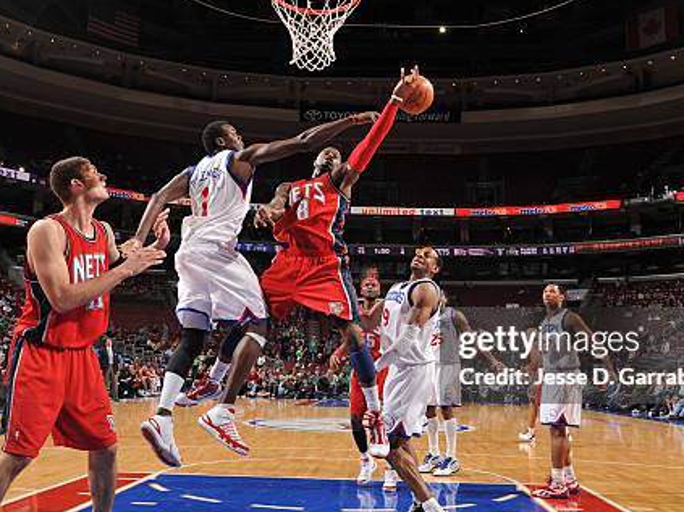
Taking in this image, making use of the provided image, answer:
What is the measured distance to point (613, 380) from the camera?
20.5m

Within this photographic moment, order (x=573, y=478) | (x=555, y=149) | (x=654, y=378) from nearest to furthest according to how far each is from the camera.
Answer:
(x=573, y=478) < (x=654, y=378) < (x=555, y=149)

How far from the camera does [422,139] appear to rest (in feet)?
108

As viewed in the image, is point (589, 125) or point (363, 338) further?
point (589, 125)

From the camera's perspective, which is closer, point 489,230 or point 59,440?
point 59,440

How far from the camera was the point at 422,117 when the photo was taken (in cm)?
3057

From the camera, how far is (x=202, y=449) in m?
11.2

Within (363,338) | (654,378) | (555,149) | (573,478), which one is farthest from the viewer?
(555,149)

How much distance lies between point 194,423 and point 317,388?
366 inches

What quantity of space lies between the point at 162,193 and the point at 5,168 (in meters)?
24.4

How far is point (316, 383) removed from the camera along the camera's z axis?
24706 millimetres

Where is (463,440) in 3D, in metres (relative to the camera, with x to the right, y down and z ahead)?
(2.08, 3.15, 13.17)

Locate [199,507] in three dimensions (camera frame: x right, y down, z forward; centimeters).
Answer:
(-122, 216, 662)

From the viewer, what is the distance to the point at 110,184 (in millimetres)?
28821

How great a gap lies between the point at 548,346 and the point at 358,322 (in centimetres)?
294

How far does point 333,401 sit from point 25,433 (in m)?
20.3

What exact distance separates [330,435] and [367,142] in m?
8.99

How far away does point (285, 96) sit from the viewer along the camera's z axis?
105ft

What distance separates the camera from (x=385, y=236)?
111 ft

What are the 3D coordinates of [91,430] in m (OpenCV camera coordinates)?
(-1.46, 1.02, 4.52)

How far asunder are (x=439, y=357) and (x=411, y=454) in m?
3.89

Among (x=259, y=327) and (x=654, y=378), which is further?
(x=654, y=378)

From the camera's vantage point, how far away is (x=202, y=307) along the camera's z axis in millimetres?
4824
